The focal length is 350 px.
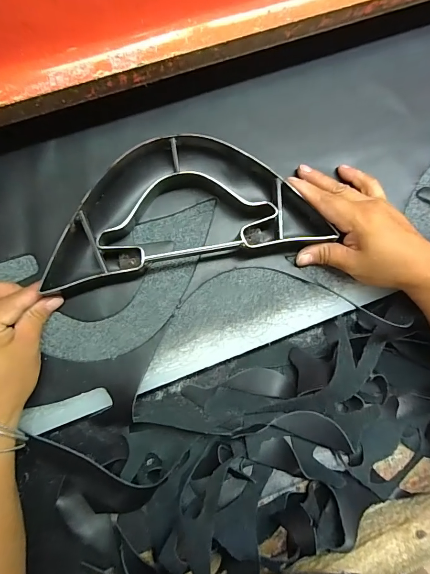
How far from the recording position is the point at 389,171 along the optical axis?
37.9cm

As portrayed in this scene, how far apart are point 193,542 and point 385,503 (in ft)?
0.650

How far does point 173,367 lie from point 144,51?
0.918 ft

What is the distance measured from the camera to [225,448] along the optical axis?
1.125 feet

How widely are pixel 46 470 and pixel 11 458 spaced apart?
91 mm

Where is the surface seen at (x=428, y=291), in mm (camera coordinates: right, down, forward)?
(189, 4, 308)

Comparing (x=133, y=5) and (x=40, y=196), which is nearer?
(x=133, y=5)

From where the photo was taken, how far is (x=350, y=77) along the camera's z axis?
39.4cm

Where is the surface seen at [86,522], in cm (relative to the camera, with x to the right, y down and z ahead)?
(-12.1, 22.1, 32.7)

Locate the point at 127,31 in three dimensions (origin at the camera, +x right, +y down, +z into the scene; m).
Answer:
(-0.072, -0.211, 0.287)

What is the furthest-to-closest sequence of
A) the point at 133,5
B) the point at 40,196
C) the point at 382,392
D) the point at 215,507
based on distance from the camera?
1. the point at 382,392
2. the point at 40,196
3. the point at 215,507
4. the point at 133,5

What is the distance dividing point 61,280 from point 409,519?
39.6 cm

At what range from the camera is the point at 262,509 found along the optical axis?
340 mm

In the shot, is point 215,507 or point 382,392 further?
point 382,392

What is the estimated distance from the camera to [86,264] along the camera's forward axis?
1.087 feet

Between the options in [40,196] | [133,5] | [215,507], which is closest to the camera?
[133,5]

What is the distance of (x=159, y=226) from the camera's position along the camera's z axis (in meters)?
0.350

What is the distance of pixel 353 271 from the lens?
33.0 centimetres

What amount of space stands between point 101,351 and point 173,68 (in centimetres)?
26.6

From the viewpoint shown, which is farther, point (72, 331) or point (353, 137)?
point (353, 137)

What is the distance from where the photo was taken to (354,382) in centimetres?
33.9

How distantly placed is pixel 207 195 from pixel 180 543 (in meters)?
0.321

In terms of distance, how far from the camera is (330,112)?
1.272 feet
